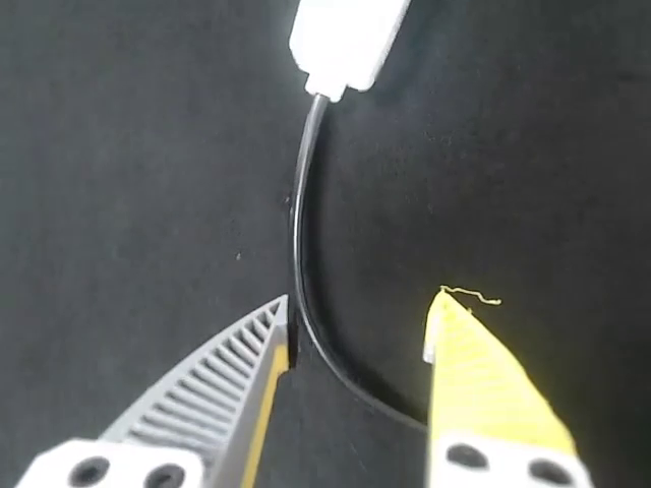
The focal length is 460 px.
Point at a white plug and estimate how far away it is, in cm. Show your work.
Pixel: (342, 38)
Edge pixels: (292, 51), (388, 51)
Apparent size = 388 − 292 = 96 px
Physical size ≈ 3.0 cm
Depth = focal length × physical size ÷ apparent size = 460 × 3.0 ÷ 96 = 14.4 cm
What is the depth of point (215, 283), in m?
0.159
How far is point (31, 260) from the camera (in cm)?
16.5
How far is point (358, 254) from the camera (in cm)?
15.6
